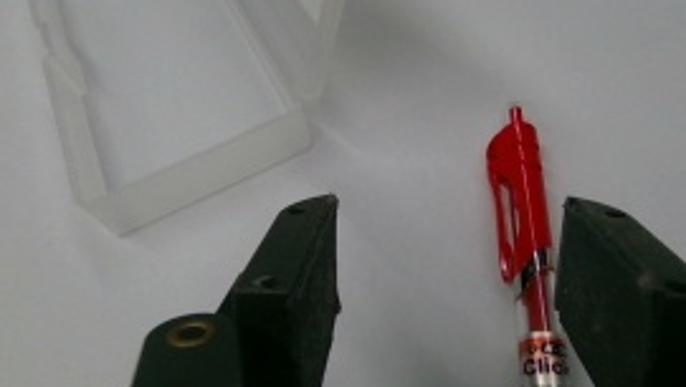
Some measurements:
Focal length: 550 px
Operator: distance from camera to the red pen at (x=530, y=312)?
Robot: Somewhere near 13.7 centimetres.
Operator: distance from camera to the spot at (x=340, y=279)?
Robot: Somewhere near 15.8 centimetres.
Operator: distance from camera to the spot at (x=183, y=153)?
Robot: Somewhere near 19.5 centimetres.
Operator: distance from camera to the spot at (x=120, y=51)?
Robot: Somewhere near 23.1 centimetres.
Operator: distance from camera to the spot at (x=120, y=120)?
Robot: Somewhere near 20.9 centimetres.
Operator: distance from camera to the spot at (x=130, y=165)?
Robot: Somewhere near 19.6 centimetres.
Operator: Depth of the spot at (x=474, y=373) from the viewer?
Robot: Its depth is about 13.7 centimetres.
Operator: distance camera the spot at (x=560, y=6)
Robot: Close to 20.4 centimetres.
